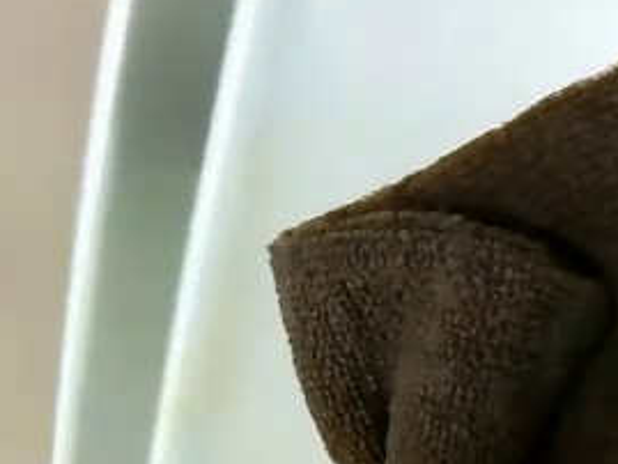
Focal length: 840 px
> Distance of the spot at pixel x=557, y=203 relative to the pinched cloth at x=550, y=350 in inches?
0.9 in
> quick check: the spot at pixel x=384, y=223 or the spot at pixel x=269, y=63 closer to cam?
the spot at pixel x=384, y=223
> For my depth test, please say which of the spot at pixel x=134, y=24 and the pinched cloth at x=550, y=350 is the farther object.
the spot at pixel x=134, y=24
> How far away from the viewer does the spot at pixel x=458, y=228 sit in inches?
4.9 in
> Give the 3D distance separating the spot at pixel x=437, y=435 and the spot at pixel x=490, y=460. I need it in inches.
0.3 in
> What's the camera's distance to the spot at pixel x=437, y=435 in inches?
4.7 in
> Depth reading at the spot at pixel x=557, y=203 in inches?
4.9 in
